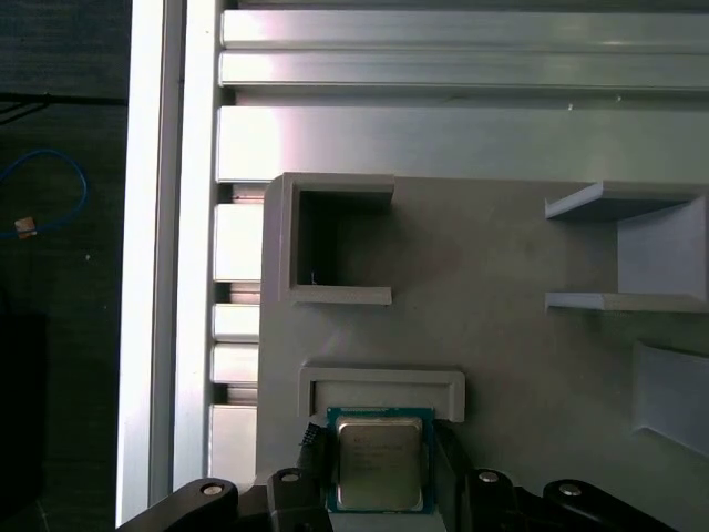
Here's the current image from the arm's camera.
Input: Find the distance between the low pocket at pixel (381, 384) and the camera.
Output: 15.6 cm from the camera.
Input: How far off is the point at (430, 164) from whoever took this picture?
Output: Looks like 17.3 cm.
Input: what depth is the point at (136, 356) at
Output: Maybe 17.3 cm.
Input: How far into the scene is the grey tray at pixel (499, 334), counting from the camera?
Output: It's roughly 16.4 cm from the lens.
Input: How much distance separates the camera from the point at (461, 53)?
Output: The depth is 17.5 cm.
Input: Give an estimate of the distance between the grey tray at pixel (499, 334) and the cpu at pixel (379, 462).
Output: Estimated: 6.4 cm.
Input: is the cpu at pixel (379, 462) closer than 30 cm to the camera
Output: yes
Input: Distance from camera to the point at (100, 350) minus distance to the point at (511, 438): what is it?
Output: Looks like 86.0 cm.
